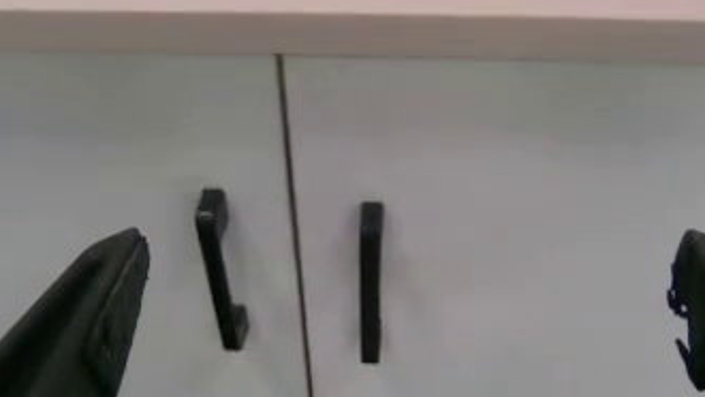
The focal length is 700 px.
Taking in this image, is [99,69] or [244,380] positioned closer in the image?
[99,69]

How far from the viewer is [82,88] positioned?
32.6 cm

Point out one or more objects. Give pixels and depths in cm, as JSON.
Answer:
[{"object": "cabinet doors", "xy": [586, 355], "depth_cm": 40.9}]

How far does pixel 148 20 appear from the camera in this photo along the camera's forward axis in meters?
0.296

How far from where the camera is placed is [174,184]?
1.168 feet

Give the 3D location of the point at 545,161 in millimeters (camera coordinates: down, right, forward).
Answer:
(-17, 91, 330)

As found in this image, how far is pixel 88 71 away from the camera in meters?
0.320

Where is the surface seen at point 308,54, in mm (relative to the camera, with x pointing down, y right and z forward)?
(-60, -18, 301)

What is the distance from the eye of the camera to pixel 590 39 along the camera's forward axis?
0.290m

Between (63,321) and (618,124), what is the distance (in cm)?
27.6

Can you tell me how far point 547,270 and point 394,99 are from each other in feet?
0.428

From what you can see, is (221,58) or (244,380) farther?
(244,380)

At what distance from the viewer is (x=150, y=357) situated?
447mm

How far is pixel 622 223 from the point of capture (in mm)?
348

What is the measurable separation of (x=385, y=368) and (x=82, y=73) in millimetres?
245

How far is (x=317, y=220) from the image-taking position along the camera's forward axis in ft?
1.195

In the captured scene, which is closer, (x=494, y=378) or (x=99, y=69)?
(x=99, y=69)
